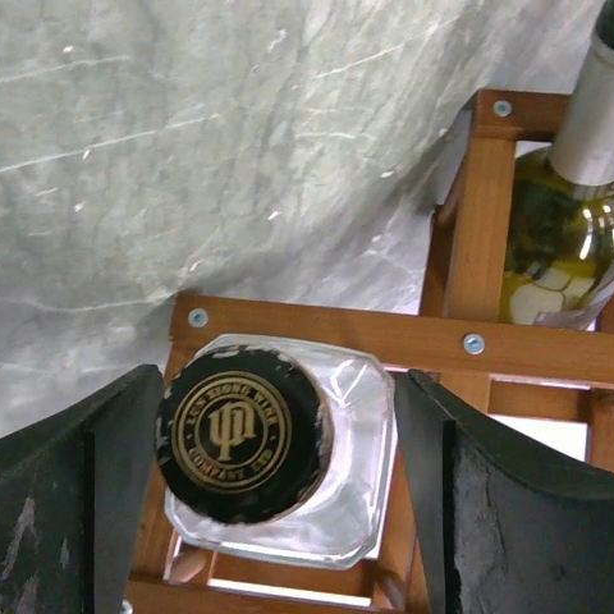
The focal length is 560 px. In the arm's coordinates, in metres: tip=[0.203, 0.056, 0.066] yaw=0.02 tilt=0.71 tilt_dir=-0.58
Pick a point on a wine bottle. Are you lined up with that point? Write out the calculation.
Wine bottle: at (578, 218)
Spot straight below the gripper: (162, 208)
Error right in the picture ≈ 0.144 m
Error up in the picture ≈ -0.060 m
Picture right, in the arm's axes = (cos(yaw), sin(yaw)) = (cos(0.02), sin(0.02)) = (1.000, 0.020)
Picture up, in the arm's axes = (-sin(yaw), cos(yaw)) = (-0.020, 1.000)
Move = error right · picture right + error up · picture up = 0.144 · (1.000, 0.020) + (-0.060) · (-0.020, 1.000) = (0.145, -0.057) m
Goal = tip + move = (0.203, 0.056) + (0.145, -0.057) = (0.348, -0.001) m
Distance to move = √(0.145² + (-0.057)²) = 0.156 m
Lined up (within 0.02 m)? 0.156 ≥ 0.02, so no
